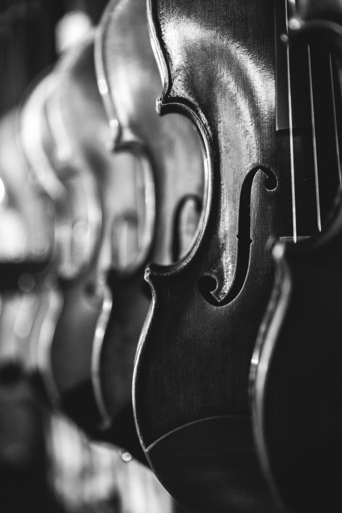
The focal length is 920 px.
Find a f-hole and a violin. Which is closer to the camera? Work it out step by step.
F-hole: pixel (241, 240), depth ≈ 45.4 cm
Violin: pixel (107, 220), depth ≈ 73.5 cm
Compare the depths: 45.4 < 73.5
Closer: f-hole
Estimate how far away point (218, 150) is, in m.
0.468
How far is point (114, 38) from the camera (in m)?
0.612
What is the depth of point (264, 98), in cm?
46.0
